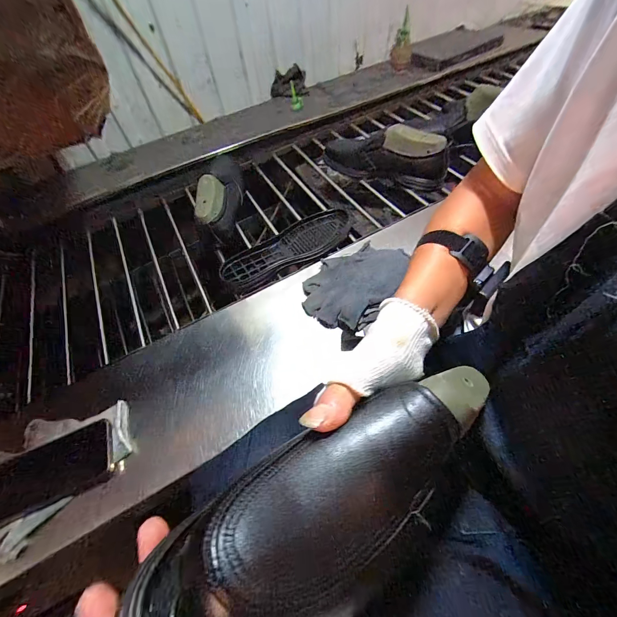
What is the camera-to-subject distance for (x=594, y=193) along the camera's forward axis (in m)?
0.20

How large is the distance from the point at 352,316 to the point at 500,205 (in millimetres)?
238

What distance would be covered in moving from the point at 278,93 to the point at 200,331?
2.627 ft

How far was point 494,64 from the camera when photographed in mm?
1003

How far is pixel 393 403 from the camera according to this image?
0.727 feet

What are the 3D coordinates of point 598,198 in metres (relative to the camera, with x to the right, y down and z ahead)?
(0.189, -0.072, 0.203)

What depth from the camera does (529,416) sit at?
267 mm

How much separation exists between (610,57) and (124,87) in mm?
978

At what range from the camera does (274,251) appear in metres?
0.64

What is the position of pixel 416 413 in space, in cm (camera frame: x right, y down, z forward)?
(7.6, 7.4, 21.8)

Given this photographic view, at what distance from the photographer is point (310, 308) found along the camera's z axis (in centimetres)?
51.7

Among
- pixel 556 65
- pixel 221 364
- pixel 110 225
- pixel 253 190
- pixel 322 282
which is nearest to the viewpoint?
pixel 556 65

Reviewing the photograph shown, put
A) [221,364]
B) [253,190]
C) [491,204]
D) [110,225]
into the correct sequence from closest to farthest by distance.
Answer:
[491,204] → [221,364] → [110,225] → [253,190]

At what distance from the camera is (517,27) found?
108.2 cm

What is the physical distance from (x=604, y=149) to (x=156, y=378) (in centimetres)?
53.5

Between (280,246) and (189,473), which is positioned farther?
(280,246)

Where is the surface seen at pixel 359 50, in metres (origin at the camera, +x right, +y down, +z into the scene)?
(0.170, -0.857, 1.035)

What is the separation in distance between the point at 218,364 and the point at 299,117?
30.66 inches

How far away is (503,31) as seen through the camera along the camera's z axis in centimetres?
107.4

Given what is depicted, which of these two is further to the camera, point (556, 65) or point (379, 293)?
point (379, 293)

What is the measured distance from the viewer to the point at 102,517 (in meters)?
0.38

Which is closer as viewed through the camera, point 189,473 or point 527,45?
point 189,473

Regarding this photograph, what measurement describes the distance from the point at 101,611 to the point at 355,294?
420 mm
